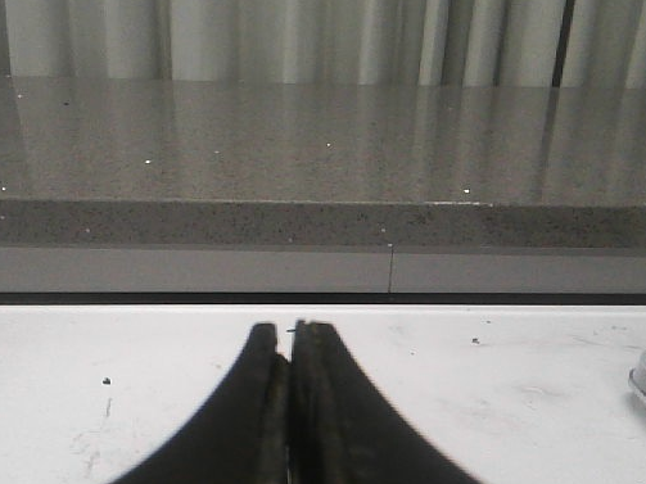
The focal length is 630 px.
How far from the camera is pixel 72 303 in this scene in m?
0.540

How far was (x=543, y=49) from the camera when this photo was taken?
1125 millimetres

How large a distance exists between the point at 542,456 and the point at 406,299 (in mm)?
203

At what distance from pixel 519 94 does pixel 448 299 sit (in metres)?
0.617

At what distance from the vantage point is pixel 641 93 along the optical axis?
1114 millimetres

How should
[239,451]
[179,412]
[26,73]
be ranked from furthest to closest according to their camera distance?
[26,73] → [179,412] → [239,451]

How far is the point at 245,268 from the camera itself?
1.772 feet

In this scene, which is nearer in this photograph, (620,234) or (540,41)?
(620,234)

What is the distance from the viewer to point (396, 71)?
1.151m

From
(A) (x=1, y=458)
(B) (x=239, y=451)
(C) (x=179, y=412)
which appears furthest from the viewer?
(C) (x=179, y=412)

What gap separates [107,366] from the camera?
451mm

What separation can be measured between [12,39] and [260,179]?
2.358ft

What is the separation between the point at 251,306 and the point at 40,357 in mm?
169

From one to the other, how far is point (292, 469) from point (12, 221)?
474 mm

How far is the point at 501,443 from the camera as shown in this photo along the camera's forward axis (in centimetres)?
39.9

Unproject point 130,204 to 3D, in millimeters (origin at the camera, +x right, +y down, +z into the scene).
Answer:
(-156, -30, 505)

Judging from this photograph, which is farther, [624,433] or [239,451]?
[624,433]

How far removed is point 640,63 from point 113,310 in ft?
3.384

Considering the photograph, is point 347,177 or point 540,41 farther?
point 540,41

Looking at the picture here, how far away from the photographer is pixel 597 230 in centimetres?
54.3

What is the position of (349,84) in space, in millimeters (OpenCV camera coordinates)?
(49, -286, 1137)

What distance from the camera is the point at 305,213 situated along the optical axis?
1.705 feet

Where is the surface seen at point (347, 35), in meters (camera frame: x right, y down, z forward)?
(0.043, -0.366, 1.111)
